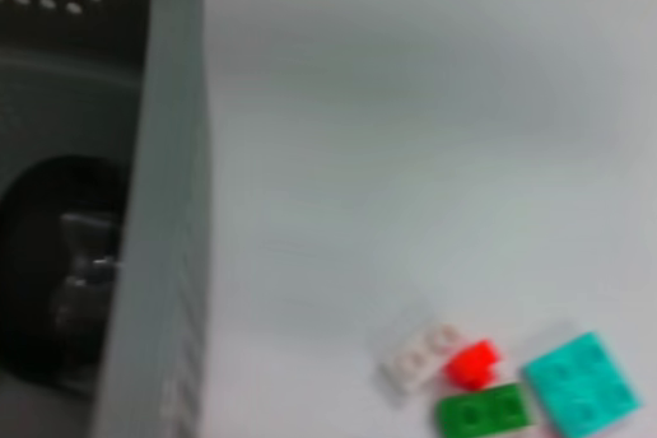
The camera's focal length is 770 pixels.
I'm curious how wide the green block at pixel (493, 411) is. Use cm.
Answer: approx. 1.4 cm
how long is the green block at pixel (493, 411) actually, not in the image
Use cm.
Answer: approx. 3.0 cm
